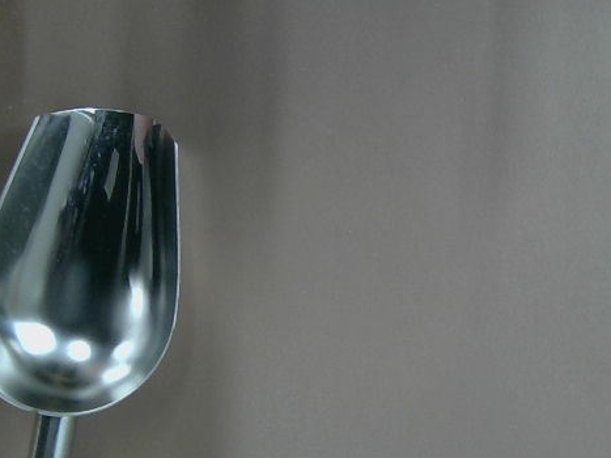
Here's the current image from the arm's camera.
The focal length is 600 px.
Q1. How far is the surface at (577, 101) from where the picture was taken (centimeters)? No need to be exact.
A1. 31cm from the camera.

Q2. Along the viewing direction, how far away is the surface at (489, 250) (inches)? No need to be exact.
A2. Depth: 12in.

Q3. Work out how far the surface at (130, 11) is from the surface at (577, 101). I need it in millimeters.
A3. That's roughly 230mm.

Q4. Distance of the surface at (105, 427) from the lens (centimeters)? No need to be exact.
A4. Its depth is about 32cm.

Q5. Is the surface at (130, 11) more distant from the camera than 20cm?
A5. Yes.

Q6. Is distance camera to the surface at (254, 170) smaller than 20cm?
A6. No.

